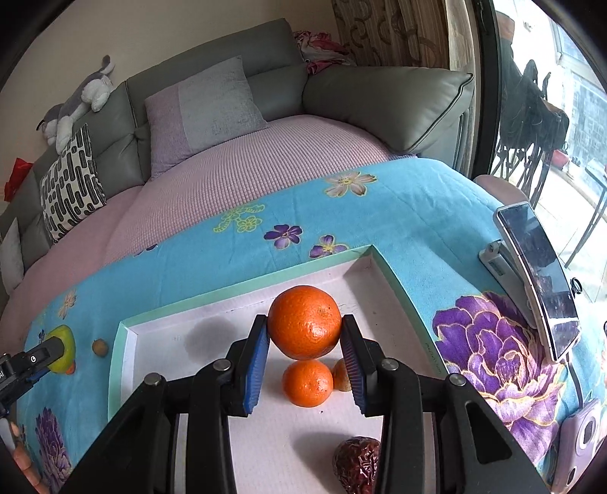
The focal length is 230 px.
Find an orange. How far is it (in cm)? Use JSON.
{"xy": [304, 318], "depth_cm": 10.6}
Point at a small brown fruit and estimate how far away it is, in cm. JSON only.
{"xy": [340, 374], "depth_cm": 14.6}
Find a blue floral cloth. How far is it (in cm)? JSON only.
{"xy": [426, 218], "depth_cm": 25.2}
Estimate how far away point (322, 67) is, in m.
0.705
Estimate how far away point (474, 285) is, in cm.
17.7
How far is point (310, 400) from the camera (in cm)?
13.3
